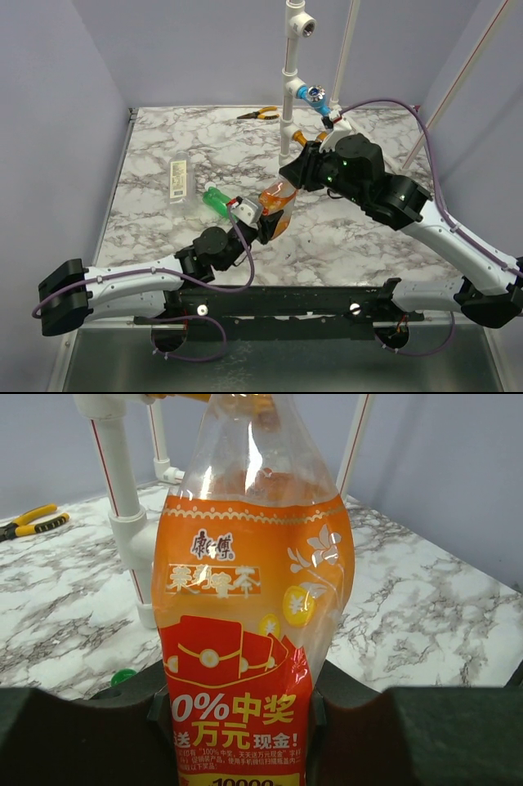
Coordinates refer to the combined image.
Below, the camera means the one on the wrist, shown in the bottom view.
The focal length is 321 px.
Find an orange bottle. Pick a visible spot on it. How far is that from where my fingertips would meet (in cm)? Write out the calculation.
Where the fingertips would meet: at (249, 634), depth ≈ 14.9 cm
Orange bottle: at (253, 598), depth ≈ 7.3 cm
Forward = object depth − fingertip depth = 7.3 − 14.9 = -7.6 cm
Right of the fingertips ≈ 0.4 cm
Down from the fingertips ≈ -1.8 cm
Distance = √(forward² + right² + down²) = √((-7.6)² + 0.4² + (-1.8)²) = 7.8 cm
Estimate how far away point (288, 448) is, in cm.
8.8
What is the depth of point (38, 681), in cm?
35.9
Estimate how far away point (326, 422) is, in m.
0.762
